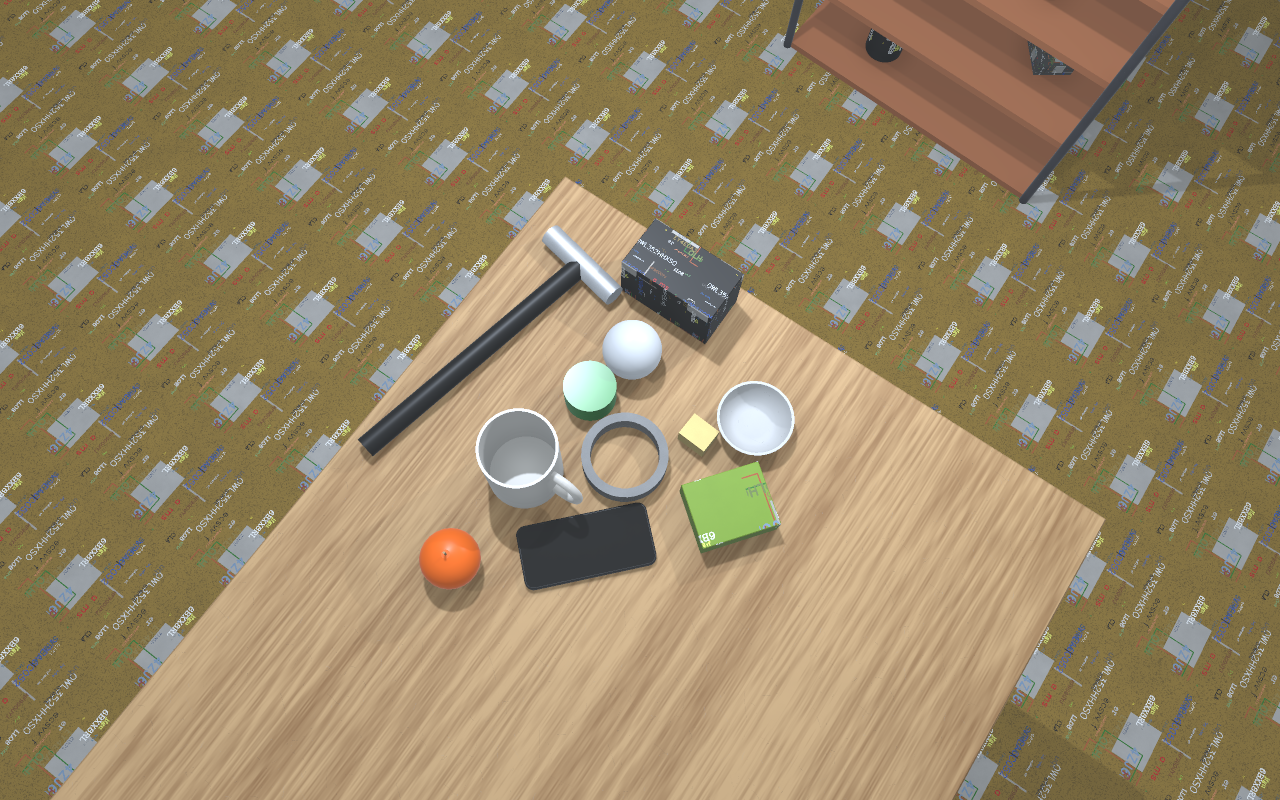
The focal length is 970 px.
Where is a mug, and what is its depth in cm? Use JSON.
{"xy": [523, 459], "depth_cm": 107.0}
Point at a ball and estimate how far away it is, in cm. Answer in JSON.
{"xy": [632, 349], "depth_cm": 104.9}
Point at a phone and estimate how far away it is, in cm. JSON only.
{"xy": [585, 546], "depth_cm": 103.8}
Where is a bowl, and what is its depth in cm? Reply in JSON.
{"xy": [755, 418], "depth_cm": 109.2}
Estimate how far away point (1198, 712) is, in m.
1.698
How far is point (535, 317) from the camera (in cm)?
111.3
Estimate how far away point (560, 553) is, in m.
1.035
